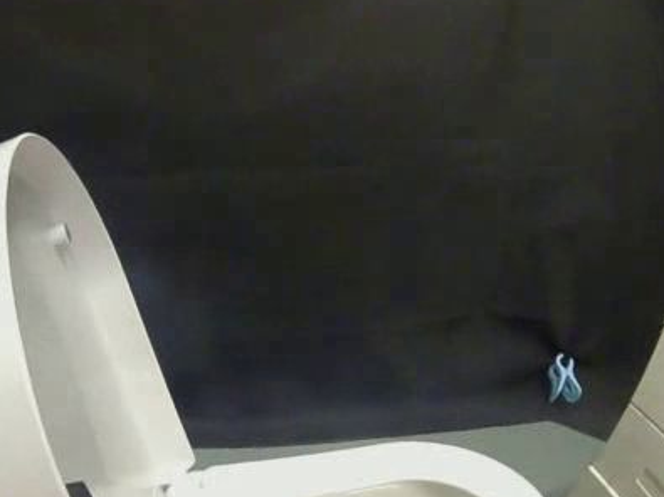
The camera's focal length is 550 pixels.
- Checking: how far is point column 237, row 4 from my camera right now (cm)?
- Roughly 82.1cm.
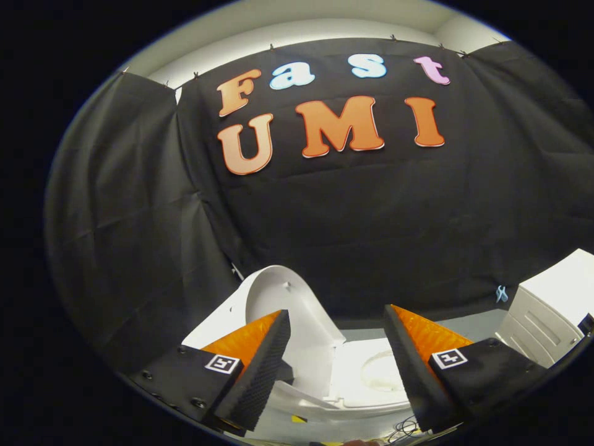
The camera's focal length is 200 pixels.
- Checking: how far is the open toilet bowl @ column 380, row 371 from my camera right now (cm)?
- Roughly 42.8cm.
